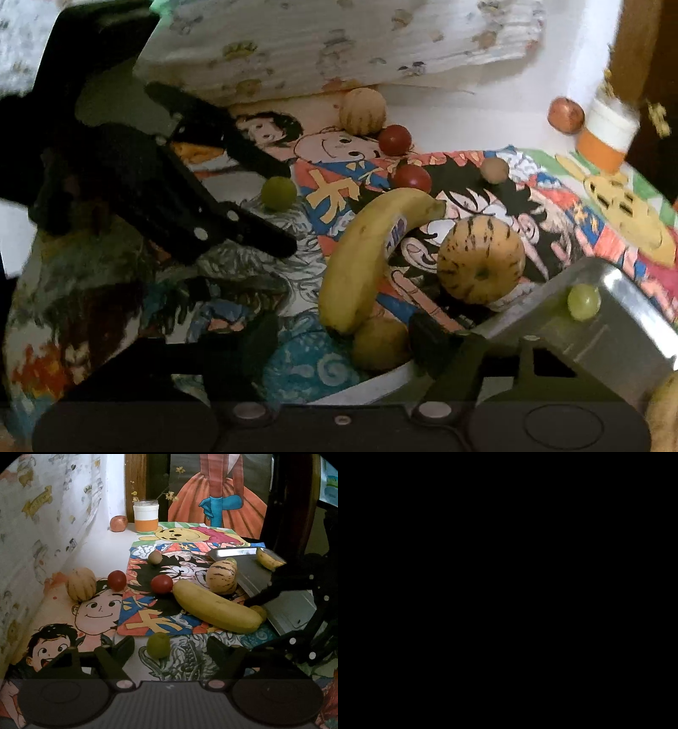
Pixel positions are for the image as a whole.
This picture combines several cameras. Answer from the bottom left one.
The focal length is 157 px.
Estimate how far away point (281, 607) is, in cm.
22.0
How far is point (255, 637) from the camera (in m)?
0.175
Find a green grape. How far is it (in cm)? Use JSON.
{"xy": [159, 644], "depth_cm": 14.4}
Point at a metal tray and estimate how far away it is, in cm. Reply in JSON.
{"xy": [281, 602], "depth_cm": 23.1}
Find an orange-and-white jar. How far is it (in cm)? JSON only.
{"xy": [146, 515], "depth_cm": 44.3}
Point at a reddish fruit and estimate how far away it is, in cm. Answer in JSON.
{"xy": [119, 523], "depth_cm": 47.2}
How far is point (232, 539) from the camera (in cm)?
49.1
